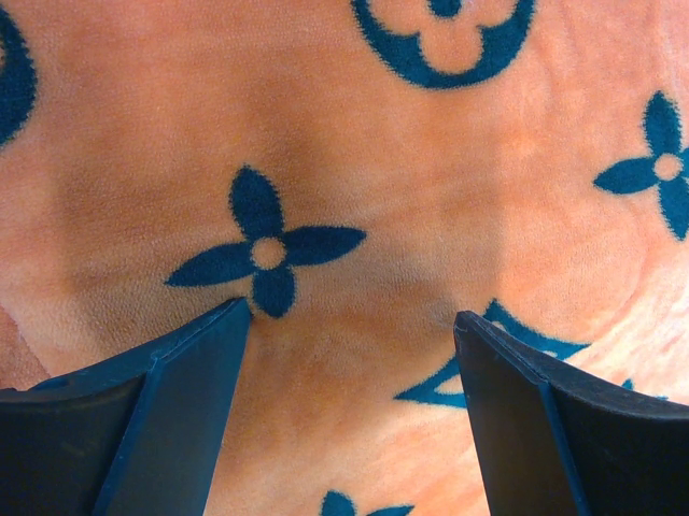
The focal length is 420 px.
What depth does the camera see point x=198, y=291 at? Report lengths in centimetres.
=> 12.8 centimetres
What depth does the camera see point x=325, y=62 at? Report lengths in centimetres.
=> 12.3 centimetres
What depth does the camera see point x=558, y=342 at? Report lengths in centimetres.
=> 16.9 centimetres
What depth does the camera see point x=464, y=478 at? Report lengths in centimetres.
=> 18.6 centimetres
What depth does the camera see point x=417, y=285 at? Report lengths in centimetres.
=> 14.7 centimetres
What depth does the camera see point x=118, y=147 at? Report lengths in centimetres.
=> 11.3 centimetres
